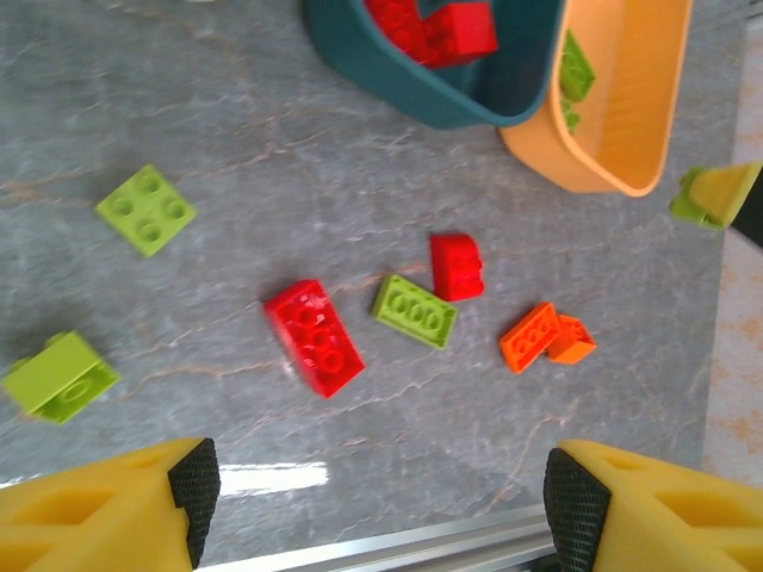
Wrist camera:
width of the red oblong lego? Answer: 3.5 cm
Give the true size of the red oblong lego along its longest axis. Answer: 6.7 cm
